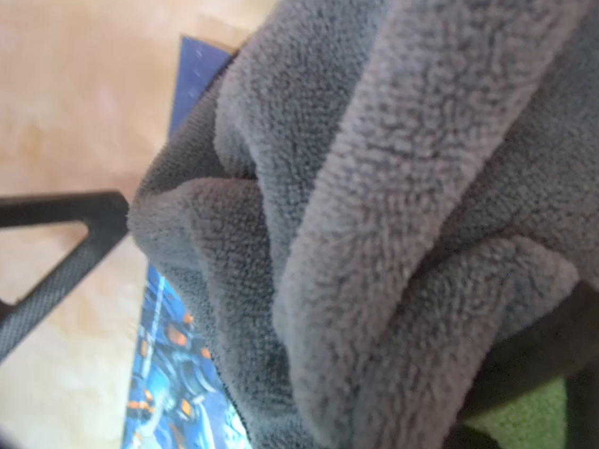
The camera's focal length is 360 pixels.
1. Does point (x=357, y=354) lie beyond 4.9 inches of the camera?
No
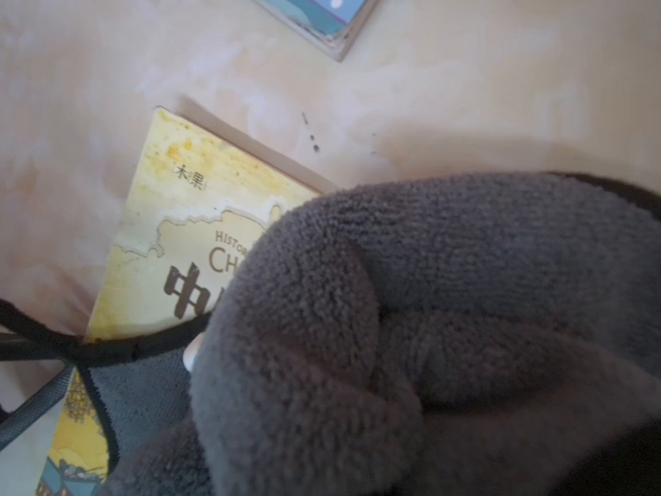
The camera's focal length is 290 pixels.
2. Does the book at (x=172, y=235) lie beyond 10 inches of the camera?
No
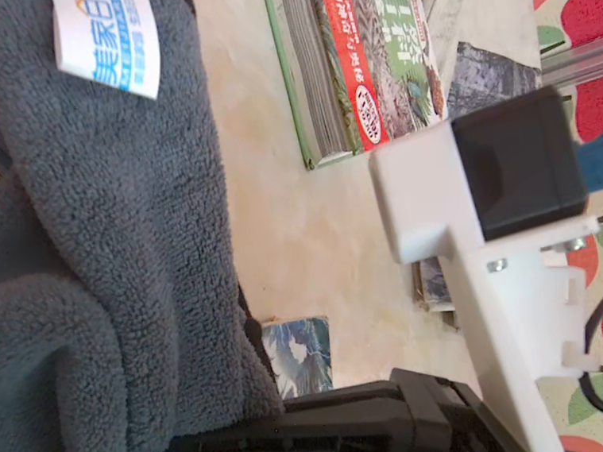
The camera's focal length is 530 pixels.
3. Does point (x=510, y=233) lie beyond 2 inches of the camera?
Yes
